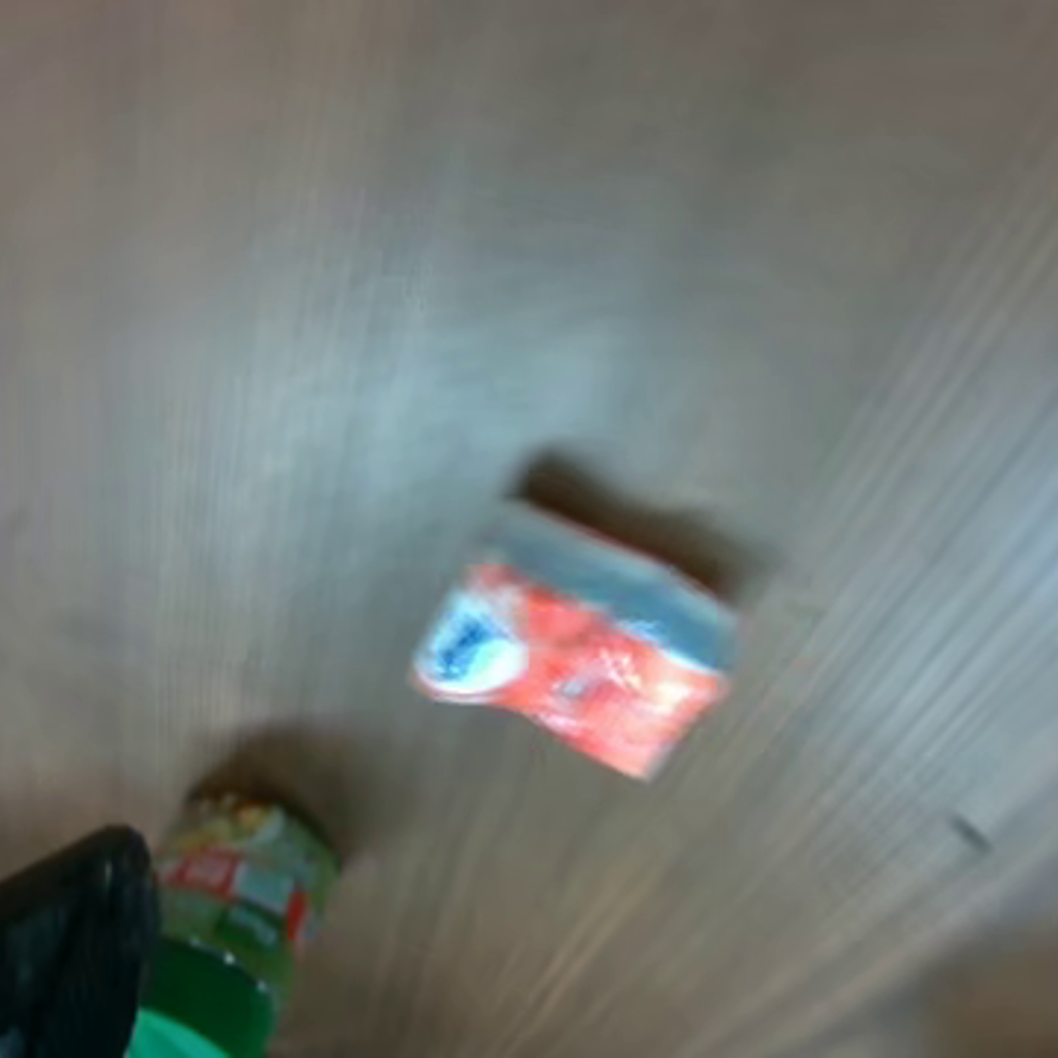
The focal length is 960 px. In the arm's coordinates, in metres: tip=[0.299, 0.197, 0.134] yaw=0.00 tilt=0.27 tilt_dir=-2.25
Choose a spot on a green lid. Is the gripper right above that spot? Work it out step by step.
Green lid: at (207, 1009)
Going straight down, the gripper lands at: (729, 300)
Gap right in the picture ≈ -0.140 m
Gap up in the picture ≈ -0.211 m
Picture right, in the arm's axes = (cos(yaw), sin(yaw)) = (cos(0.00), sin(0.00)) = (1.000, 0.000)
Picture up, in the arm's axes = (-sin(yaw), cos(yaw)) = (0.000, 1.000)
Move = gap right × picture right + gap up × picture up = -0.140 × (1.000, 0.000) + (-0.211) × (0.000, 1.000) = (-0.140, -0.211) m
New position = tip + move = (0.299, 0.197) + (-0.140, -0.211) = (0.159, -0.014) m
Distance to move = √((-0.140)² + (-0.211)²) = 0.253 m
Lined up (within 0.02 m)? 0.253 ≥ 0.02, so no
